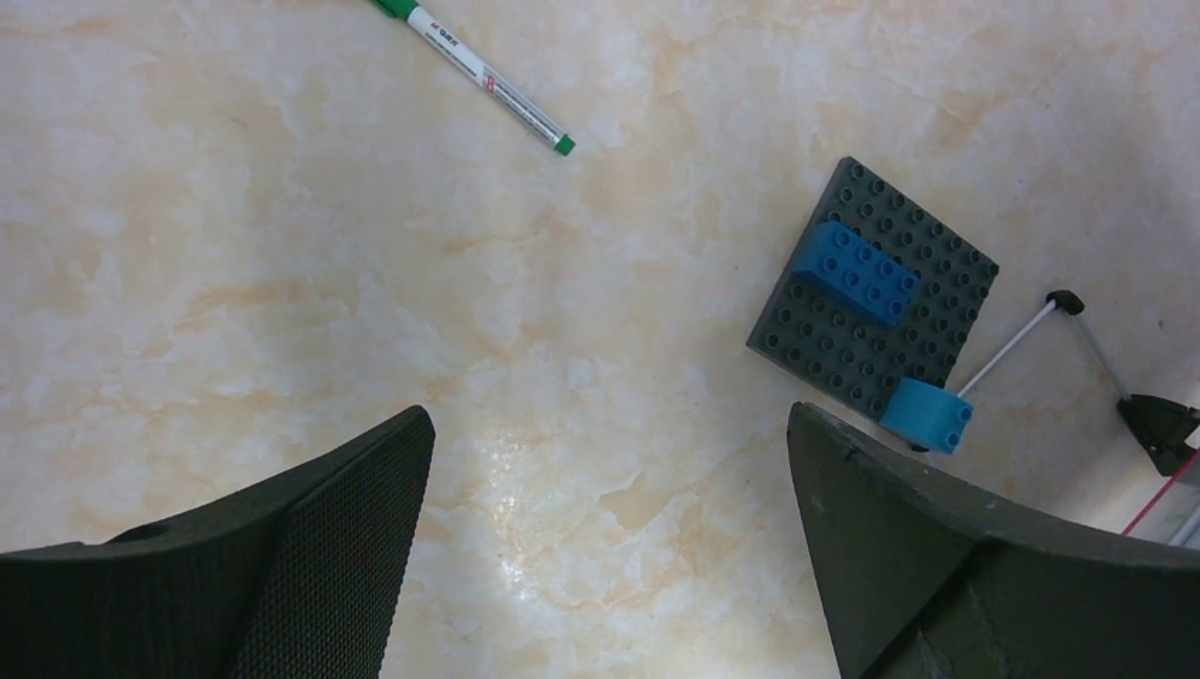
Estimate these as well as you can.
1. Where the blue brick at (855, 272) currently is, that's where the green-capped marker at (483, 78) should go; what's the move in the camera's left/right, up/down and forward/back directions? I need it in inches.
Right: 7.8 inches, down: 3.7 inches, forward: 1.2 inches
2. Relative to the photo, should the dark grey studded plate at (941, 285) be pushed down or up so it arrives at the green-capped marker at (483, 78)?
Up
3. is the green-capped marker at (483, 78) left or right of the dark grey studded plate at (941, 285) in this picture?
Left
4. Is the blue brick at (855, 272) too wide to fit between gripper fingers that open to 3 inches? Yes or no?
No
